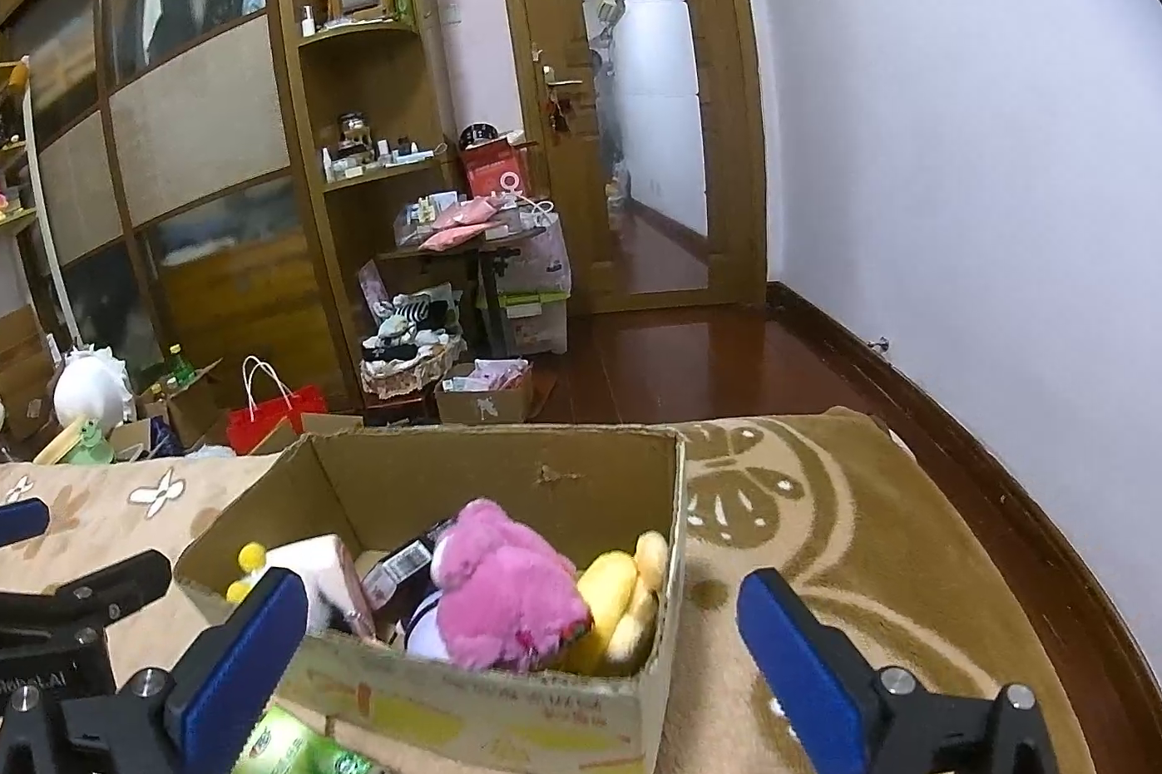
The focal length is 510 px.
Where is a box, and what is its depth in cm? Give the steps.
Position in the image: (513, 403)
Edges: (438, 410), (533, 394)
Apparent span = √((533 − 438)² + (410 − 394)²) = 96 px
Real span ≈ 25.5 cm
Depth = focal length × real span / apparent span = 510 × 25.5 / 96 = 135.5 cm
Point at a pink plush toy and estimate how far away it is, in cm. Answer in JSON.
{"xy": [508, 609], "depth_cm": 16.2}
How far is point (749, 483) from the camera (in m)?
0.38
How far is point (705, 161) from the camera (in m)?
1.69
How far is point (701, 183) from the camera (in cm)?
177.6
